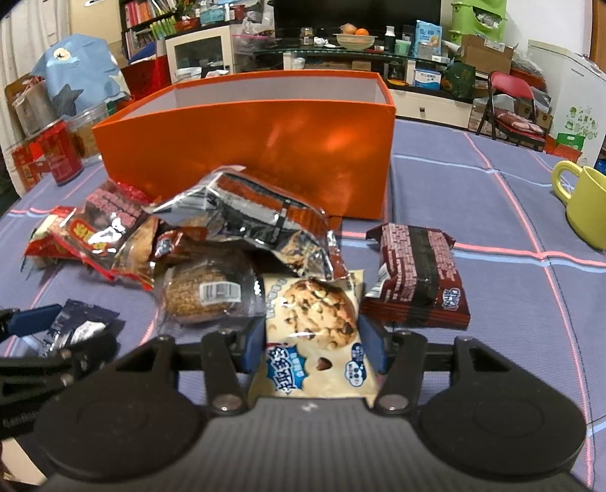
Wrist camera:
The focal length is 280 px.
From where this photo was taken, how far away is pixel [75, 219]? 19 cm
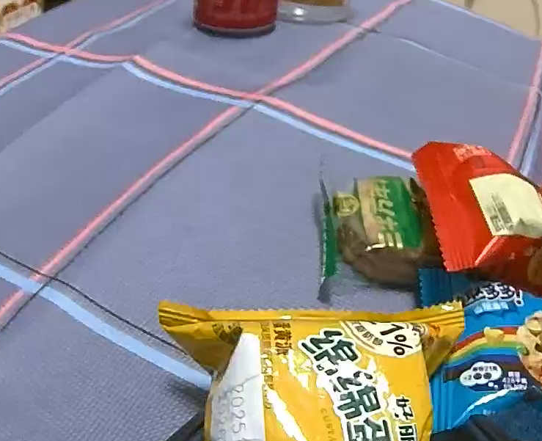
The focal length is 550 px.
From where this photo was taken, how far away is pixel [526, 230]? 17 cm
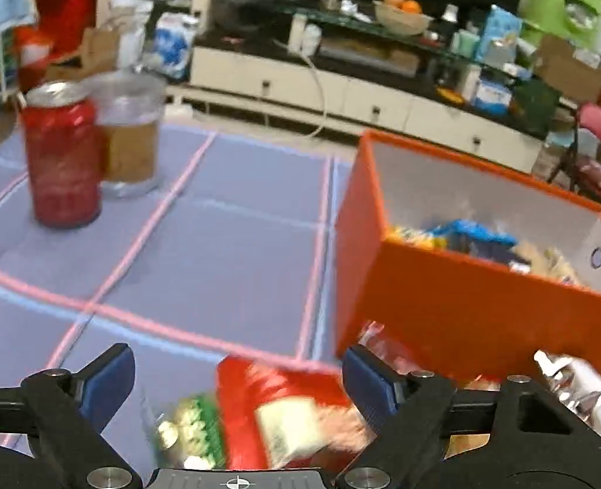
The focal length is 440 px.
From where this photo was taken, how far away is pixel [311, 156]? 55 cm
